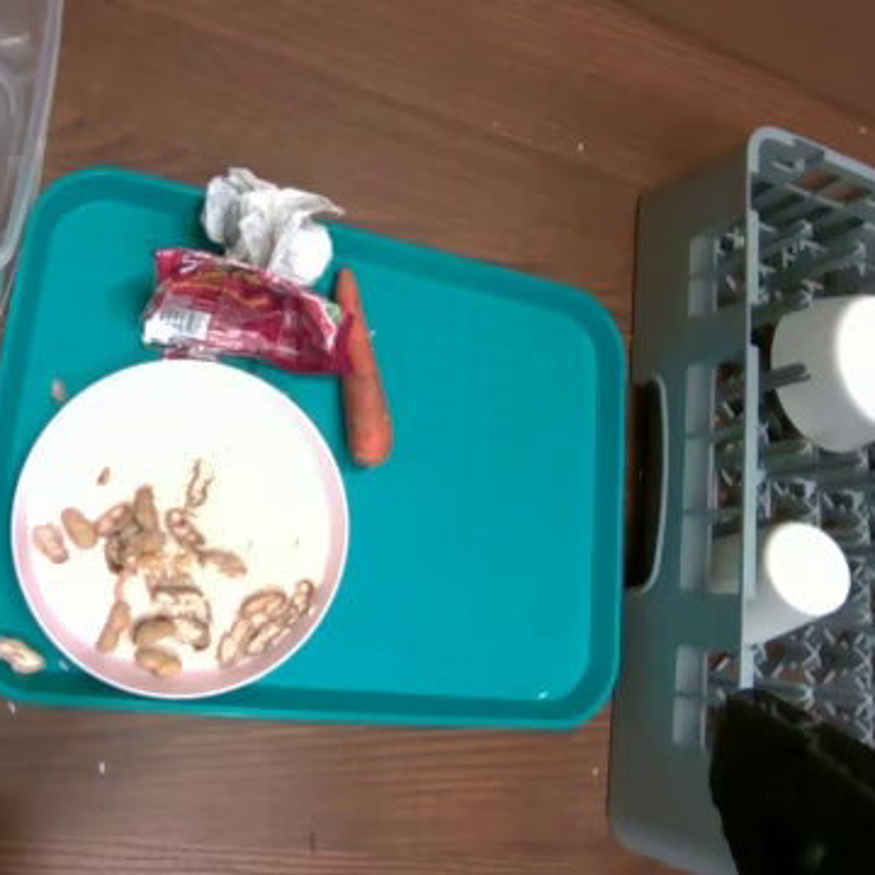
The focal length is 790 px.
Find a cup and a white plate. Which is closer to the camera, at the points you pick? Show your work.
Cup: pixel (854, 339), depth ~ 54.6 cm
White plate: pixel (168, 414), depth ~ 45.3 cm
Compare the depths: 45.3 < 54.6
Closer to the camera: white plate
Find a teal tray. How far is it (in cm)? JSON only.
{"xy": [465, 640], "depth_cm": 50.9}
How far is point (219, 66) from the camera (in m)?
0.52
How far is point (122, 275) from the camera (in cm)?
46.8
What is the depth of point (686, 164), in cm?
65.3
